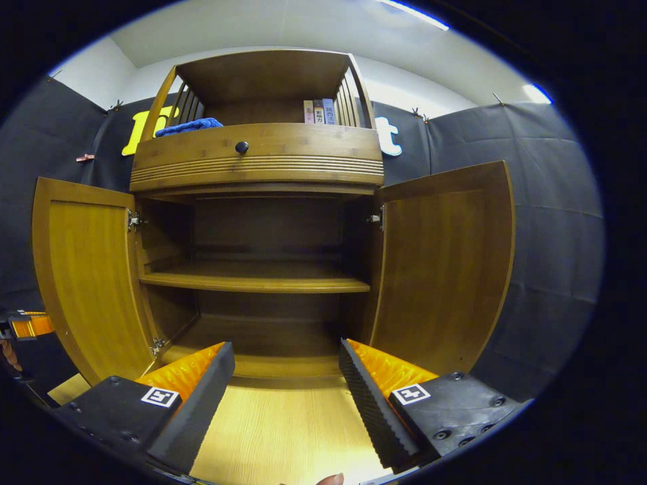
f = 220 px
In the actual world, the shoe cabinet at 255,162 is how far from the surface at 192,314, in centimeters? They're about 68.9 centimeters apart.
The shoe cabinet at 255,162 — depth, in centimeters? 37.7 centimeters from the camera.
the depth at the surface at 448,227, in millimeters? 258 millimeters.
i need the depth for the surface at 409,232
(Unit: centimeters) Depth: 34.6 centimeters.
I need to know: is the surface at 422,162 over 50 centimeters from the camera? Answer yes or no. yes
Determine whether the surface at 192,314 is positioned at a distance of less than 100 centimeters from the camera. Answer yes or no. yes
